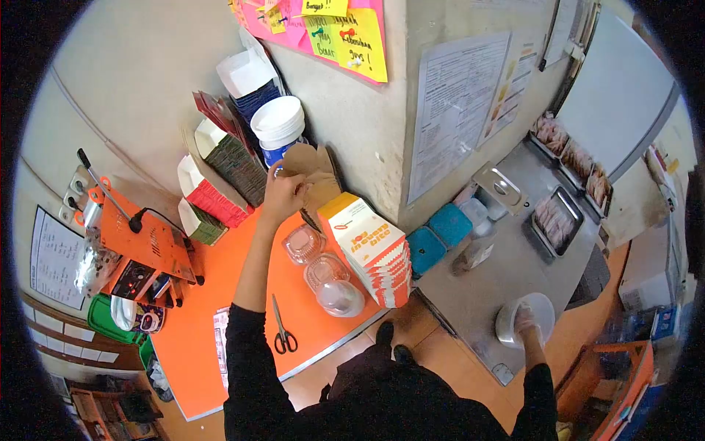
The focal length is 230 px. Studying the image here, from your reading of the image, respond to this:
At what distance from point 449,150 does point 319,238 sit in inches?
19.70

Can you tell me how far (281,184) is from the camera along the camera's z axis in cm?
40.7

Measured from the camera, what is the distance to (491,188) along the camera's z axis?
614 mm

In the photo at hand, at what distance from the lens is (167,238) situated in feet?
2.106

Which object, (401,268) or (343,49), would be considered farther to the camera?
(401,268)

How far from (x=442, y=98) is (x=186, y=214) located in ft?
3.010

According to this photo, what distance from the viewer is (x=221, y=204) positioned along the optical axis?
0.672 metres

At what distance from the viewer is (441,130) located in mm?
282

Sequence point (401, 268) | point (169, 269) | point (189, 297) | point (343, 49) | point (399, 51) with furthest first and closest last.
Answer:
1. point (189, 297)
2. point (169, 269)
3. point (401, 268)
4. point (343, 49)
5. point (399, 51)

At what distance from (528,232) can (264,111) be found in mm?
920

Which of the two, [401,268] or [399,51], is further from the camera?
[401,268]

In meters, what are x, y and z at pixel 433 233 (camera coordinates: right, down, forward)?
(0.205, 0.031, 0.611)

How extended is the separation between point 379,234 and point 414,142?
234mm

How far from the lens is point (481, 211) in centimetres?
63.9

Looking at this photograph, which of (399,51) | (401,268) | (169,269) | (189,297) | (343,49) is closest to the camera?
(399,51)

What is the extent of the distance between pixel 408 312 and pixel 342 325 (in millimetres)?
683

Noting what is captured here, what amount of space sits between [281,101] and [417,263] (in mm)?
563

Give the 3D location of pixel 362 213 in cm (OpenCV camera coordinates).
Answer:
(0.5, -2.1, 50.2)

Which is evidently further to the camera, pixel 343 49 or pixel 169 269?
pixel 169 269

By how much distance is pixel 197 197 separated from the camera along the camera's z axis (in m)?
0.572

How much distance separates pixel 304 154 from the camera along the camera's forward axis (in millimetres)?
568

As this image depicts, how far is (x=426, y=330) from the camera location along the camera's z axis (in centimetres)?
122.7

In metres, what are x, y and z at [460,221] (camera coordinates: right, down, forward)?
(0.296, -0.004, 0.617)
